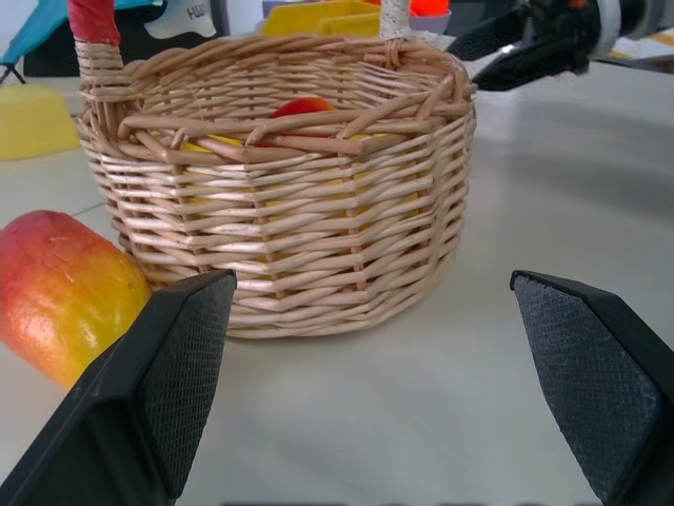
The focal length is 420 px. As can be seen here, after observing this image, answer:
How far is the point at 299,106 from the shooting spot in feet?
0.914

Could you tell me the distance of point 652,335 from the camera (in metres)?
0.067

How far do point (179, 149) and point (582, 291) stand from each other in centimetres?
13.0

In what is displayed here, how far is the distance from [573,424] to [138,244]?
0.169 meters

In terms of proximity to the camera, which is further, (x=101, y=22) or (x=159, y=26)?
(x=159, y=26)

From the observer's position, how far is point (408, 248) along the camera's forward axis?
0.631 feet

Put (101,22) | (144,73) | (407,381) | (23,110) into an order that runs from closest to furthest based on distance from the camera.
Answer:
(101,22) < (407,381) < (144,73) < (23,110)

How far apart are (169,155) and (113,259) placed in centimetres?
6.1

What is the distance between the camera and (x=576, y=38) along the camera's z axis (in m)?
0.288

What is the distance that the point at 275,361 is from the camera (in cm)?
19.7

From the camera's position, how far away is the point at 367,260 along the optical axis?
175mm

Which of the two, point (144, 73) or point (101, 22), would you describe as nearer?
point (101, 22)

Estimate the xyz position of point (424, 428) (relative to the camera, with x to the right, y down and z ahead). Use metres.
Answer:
(0.035, 0.071, 0.169)

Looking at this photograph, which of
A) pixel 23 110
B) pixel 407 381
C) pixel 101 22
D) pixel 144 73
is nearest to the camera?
pixel 101 22

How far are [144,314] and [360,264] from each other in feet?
0.359

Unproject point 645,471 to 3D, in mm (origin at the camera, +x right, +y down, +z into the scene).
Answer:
(45, 32, 61)

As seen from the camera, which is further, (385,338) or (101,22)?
(385,338)

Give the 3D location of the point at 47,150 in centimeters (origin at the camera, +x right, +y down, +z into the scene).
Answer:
(-26.6, -9.5, 37.6)

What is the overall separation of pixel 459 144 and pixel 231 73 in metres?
0.185

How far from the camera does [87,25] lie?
13.8cm

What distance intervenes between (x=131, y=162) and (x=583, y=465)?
165 mm

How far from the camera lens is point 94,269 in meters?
0.167

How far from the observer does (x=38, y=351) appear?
156 mm
